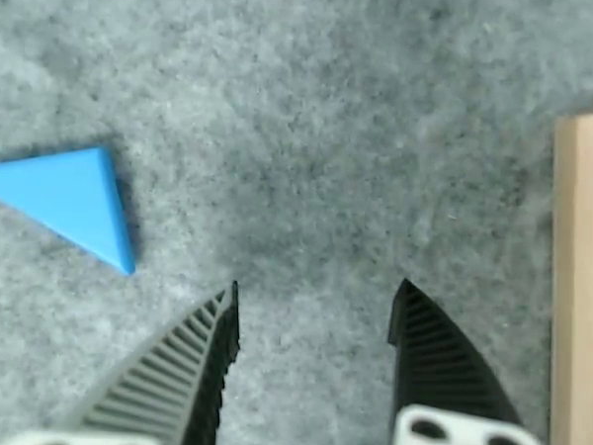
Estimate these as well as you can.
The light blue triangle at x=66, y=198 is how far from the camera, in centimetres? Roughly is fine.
11cm
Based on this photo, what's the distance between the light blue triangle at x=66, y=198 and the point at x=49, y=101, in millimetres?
25mm
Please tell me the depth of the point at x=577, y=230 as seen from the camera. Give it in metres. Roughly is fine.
0.12m
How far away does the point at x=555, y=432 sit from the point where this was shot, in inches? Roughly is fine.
5in
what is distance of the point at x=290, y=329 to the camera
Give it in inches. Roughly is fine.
5in
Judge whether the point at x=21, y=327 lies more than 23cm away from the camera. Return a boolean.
false
